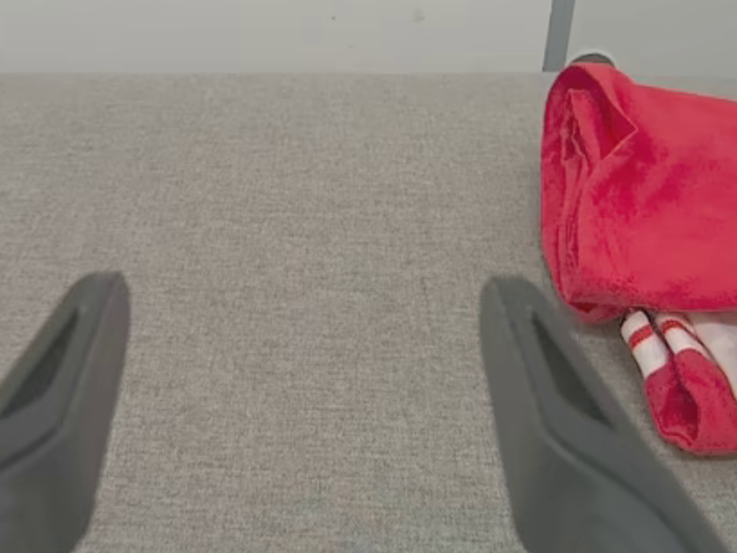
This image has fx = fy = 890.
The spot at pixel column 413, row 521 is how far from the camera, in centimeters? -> 25 cm
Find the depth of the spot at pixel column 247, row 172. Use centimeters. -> 37 cm
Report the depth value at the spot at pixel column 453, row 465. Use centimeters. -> 26 cm
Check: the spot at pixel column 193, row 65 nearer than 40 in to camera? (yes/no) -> Yes
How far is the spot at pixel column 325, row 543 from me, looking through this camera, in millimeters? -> 242 mm
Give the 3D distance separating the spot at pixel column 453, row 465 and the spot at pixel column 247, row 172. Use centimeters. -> 17 cm
